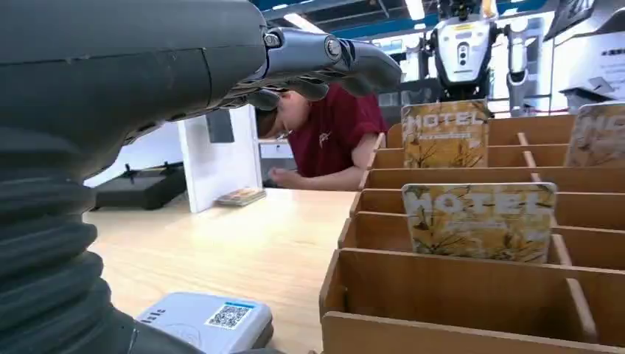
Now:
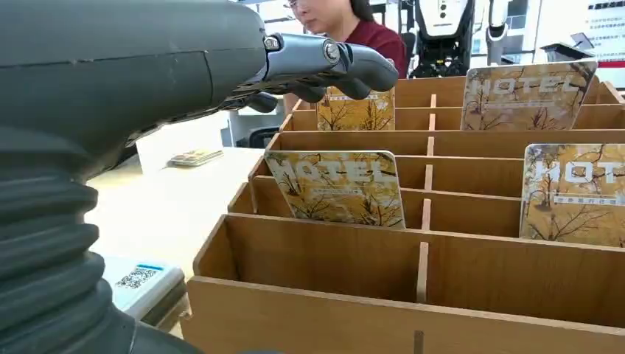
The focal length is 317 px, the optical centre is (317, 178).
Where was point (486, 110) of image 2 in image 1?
[597, 147]
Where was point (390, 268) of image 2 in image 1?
[527, 306]
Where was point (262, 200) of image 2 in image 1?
[362, 237]
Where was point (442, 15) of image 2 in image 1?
[462, 62]
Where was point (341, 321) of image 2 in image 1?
out of view
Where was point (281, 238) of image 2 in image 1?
[402, 274]
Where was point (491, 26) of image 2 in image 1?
[512, 71]
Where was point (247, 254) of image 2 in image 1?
[360, 290]
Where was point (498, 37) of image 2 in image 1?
[519, 82]
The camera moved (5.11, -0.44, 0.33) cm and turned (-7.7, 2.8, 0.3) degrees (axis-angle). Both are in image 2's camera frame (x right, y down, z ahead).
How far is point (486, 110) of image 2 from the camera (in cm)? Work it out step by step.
Same point in image 1: (597, 147)
Lens distortion: small
Without the rotation = (597, 147) rotated by (7.7, -2.8, -0.3) degrees = (576, 104)
Parallax in x = 576 − 486 = 90 px
Pixels from centre = 576 − 317 = 259 px
Depth = (focal length × move right − pixels from centre × move ahead) ÷ parallax = (317 × 5.11 − 259 × 0.33) ÷ 90 = (1619.87 − 85.47) ÷ 90 = 1534.4 ÷ 90 = 17.0 cm
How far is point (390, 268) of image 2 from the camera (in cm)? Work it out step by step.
Same point in image 1: (527, 306)
Lens distortion: small
Without the rotation = (527, 306) rotated by (7.7, -2.8, -0.3) degrees = (498, 255)
Parallax in x = 498 − 390 = 108 px
Pixels from centre = 498 − 317 = 181 px
Depth = (focal length × move right − pixels from centre × move ahead) ÷ parallax = (317 × 5.11 − 181 × 0.33) ÷ 108 = (1619.87 − 59.73) ÷ 108 = 1560.14 ÷ 108 = 14.4 cm
